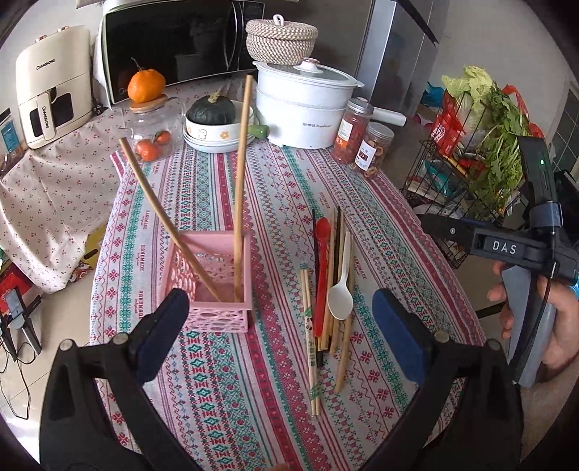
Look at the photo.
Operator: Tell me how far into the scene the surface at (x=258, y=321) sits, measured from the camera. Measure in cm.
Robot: About 25.0 centimetres from the camera.
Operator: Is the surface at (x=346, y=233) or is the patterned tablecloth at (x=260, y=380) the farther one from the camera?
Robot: The surface at (x=346, y=233) is deeper.
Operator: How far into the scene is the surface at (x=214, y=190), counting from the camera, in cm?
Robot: Depth: 37.9 centimetres.
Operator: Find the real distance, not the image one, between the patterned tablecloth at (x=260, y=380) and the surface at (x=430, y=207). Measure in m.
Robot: About 0.580 metres, straight-line.
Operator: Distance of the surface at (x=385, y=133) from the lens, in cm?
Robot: I'd estimate 37.8 centimetres.
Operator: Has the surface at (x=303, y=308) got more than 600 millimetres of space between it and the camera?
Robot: no
